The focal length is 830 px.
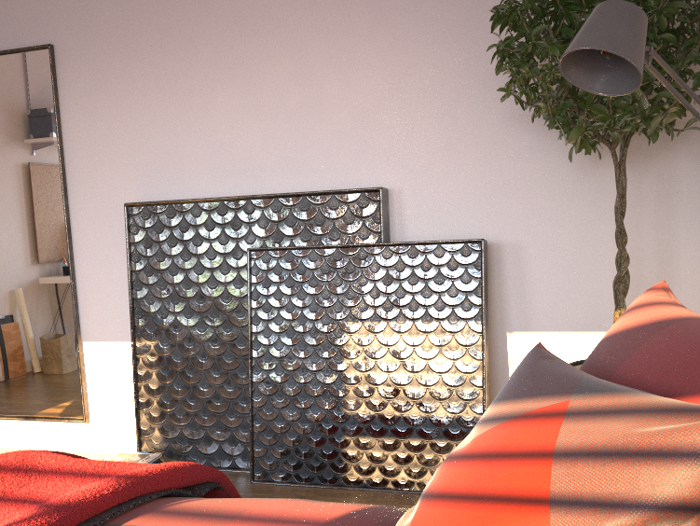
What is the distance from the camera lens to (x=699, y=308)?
3.21 meters

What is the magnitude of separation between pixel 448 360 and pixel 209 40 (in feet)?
5.83

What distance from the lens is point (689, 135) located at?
317 cm

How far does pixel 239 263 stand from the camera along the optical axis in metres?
3.68

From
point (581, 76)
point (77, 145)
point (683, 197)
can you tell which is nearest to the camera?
point (581, 76)

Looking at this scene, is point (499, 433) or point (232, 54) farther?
point (232, 54)

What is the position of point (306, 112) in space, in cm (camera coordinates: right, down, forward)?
(-19, -65, 363)

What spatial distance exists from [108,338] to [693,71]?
2.84 meters

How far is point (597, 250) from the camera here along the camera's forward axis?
10.8 ft

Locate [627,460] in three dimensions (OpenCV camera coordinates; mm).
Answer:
(357, 254, 1057)

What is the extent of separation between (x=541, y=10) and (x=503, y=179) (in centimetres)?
73

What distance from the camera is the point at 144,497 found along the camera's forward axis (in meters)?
1.78

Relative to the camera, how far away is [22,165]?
161 inches

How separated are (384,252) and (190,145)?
1.08 meters

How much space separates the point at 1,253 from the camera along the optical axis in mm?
4177

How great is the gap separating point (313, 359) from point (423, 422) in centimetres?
54

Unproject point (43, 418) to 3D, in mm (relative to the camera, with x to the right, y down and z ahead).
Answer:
(-1578, 798, 4172)

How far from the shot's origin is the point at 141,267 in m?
3.84

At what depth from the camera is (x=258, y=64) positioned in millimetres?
3681

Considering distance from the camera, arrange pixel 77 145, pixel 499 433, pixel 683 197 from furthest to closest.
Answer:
pixel 77 145 > pixel 683 197 > pixel 499 433

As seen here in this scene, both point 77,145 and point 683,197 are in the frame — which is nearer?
point 683,197

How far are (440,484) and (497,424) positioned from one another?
13 cm

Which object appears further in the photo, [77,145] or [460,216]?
[77,145]
